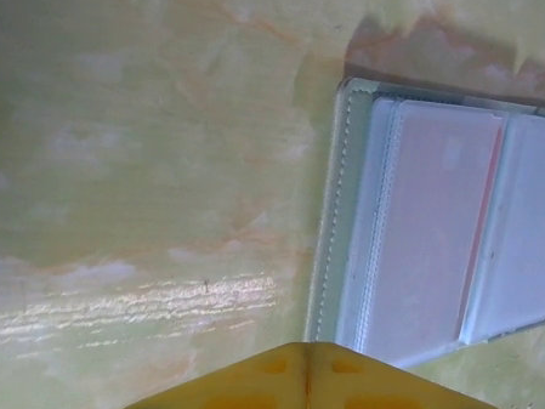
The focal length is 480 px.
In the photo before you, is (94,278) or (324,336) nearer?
(94,278)

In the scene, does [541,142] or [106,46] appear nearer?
[106,46]

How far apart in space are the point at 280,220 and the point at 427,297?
6.8cm

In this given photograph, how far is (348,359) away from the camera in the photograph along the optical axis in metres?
0.08

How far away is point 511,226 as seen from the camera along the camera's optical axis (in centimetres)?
18.9

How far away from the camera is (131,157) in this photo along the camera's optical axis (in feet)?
0.38

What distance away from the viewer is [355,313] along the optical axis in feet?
0.51

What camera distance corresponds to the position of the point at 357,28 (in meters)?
0.14

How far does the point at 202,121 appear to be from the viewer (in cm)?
12.1

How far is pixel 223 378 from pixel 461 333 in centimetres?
14.4

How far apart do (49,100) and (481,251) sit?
15.6 cm

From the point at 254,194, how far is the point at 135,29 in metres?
0.05

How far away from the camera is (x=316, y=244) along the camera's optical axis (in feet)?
0.49

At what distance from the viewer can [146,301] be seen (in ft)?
0.41

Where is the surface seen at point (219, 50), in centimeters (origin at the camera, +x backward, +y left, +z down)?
(-11.8, 1.3, -3.8)

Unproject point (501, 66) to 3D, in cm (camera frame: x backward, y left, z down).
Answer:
(-17.3, -8.7, -5.3)

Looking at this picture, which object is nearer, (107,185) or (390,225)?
(107,185)

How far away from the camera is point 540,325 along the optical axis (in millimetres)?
228

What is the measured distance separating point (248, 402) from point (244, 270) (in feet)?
0.22

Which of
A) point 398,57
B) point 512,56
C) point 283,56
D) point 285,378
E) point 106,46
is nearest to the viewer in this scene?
point 285,378

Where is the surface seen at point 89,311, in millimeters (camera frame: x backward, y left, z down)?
(-119, 44, 26)

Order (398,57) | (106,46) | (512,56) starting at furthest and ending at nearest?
(512,56)
(398,57)
(106,46)

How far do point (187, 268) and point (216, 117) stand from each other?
41 millimetres
